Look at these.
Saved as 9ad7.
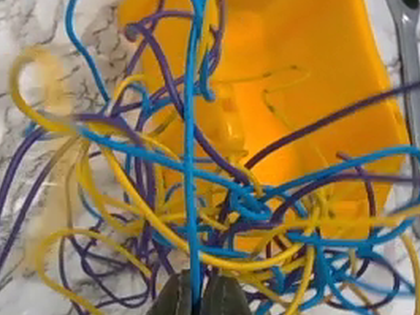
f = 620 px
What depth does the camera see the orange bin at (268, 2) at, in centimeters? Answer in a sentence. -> I'd say 40.9 cm.
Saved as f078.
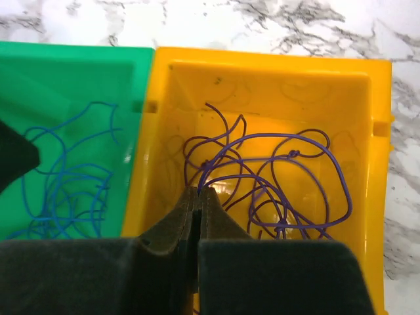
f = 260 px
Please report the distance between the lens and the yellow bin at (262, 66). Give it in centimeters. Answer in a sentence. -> The depth is 13.0 cm.
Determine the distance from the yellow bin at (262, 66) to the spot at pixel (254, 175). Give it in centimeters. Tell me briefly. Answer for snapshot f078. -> About 8.7 cm.
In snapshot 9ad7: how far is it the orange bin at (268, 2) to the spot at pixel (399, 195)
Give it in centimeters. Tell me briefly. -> Estimated: 16.1 cm.
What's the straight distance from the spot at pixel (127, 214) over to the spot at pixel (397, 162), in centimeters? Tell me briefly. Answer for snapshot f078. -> Roughly 19.0 cm in a straight line.
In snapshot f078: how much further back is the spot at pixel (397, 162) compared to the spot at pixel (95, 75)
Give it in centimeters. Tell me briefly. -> Approximately 2.6 cm.
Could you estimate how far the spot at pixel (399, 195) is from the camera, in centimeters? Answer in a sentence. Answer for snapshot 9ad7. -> That's 43.4 cm.
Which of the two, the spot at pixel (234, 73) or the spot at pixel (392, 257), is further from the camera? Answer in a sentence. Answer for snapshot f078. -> My answer is the spot at pixel (392, 257).
